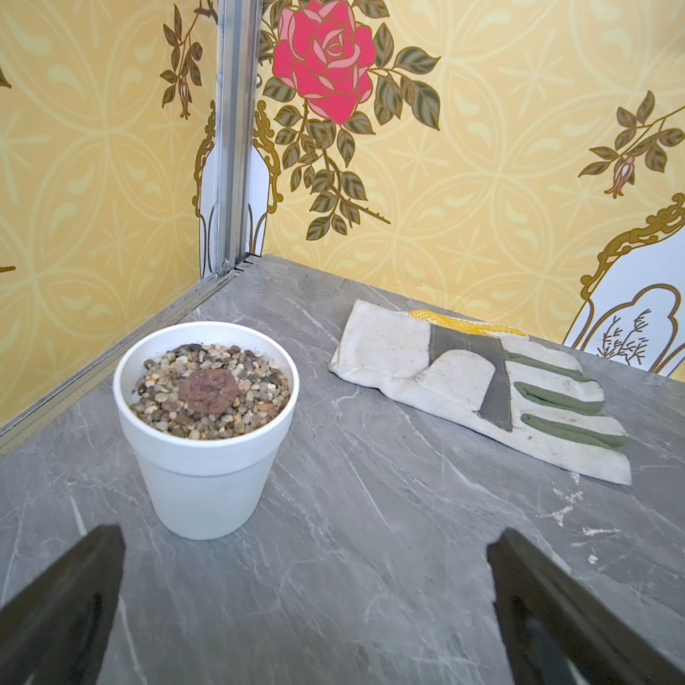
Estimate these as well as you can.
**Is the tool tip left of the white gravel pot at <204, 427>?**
no

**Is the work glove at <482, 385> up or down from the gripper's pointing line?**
Move the gripper down.

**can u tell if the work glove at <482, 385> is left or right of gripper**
I'm going with right.

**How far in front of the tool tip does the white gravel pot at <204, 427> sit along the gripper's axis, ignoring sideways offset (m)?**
Around 0.085 metres forward.

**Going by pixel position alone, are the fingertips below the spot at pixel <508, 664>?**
No.

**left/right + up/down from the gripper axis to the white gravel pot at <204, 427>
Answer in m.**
Go 0.046 metres left and 0.035 metres down.

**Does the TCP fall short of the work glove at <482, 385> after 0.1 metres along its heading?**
yes

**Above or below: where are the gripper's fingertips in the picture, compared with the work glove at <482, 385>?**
The gripper's fingertips appear below the work glove at <482, 385> in the picture.

